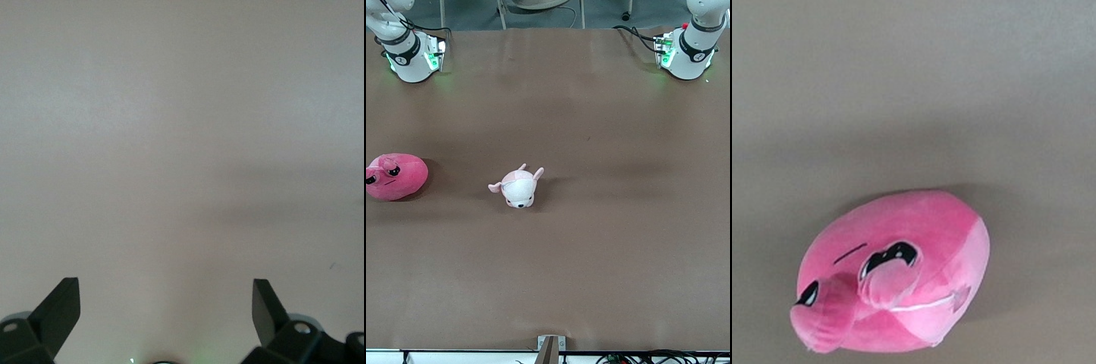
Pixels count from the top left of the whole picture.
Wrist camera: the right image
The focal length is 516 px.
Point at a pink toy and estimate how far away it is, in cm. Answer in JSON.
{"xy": [896, 290], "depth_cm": 36.5}
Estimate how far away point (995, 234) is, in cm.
55.6
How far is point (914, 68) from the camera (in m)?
0.52
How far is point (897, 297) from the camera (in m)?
0.37
